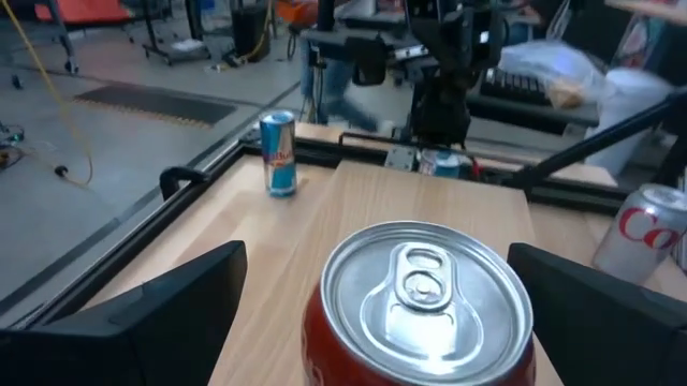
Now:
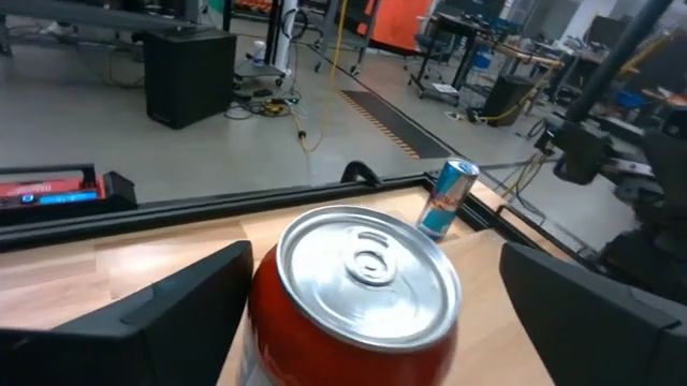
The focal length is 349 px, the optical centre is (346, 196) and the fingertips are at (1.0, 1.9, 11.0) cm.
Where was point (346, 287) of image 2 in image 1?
[402, 321]
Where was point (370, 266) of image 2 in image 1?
[423, 290]
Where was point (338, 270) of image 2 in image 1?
[389, 303]
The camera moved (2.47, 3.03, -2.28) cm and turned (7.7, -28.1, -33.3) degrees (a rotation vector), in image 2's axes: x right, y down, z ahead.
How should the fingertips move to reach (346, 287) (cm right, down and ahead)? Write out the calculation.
Same point in image 1: (402, 321)
Lens distortion: small
Corrected for the turn = (402, 321) rotated by (-7.7, 28.1, 33.3) degrees = (486, 471)
Disparity in y = 471 - 287 = 184 px
Pixels from centre = 471 - 196 = 275 px
Depth = (focal length × move down - pixels from centre × move ahead) / disparity = (349 × 3.03 - 275 × (-2.28)) / 184 = (1057.47 - (-627)) / 184 = 1684.47 / 184 = 9.2 cm
Right of the camera = (x - centre x) × depth / focal length = (346 - 346) × 9.2 / 349 = 0.0 cm
Down from the camera = (y - centre y) × depth / focal length = (287 - 196) × 9.2 / 349 = 2.4 cm
From the fingertips = (right, down, depth) - fingertips = (0.0, 2.4, 9.2) - (1.0, 1.9, 11.0) = (-1.0, 0.5, -1.8) cm
If I closed now, would that point be between the fingertips? yes
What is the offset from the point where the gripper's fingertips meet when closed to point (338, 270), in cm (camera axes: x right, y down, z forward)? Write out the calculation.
Same point in image 1: (389, 303)
Lens distortion: small
Corrected for the turn = (389, 303) rotated by (-7.7, 28.1, 33.3) degrees = (484, 439)
Disparity in y = 439 - 270 = 169 px
Pixels from centre = 439 - 196 = 243 px
Depth = (focal length × move down - pixels from centre × move ahead) / disparity = (349 × 3.03 - 243 × (-2.28)) / 169 = (1057.47 - (-554.04)) / 169 = 1611.51 / 169 = 9.5 cm
Right of the camera = (x - centre x) × depth / focal length = (338 - 346) × 9.5 / 349 = -0.2 cm
Down from the camera = (y - centre y) × depth / focal length = (270 - 196) × 9.5 / 349 = 2.0 cm
From the fingertips = (right, down, depth) - fingertips = (-0.2, 2.0, 9.5) - (1.0, 1.9, 11.0) = (-1.2, 0.1, -1.5) cm
If I closed now, would that point be between the fingertips? yes
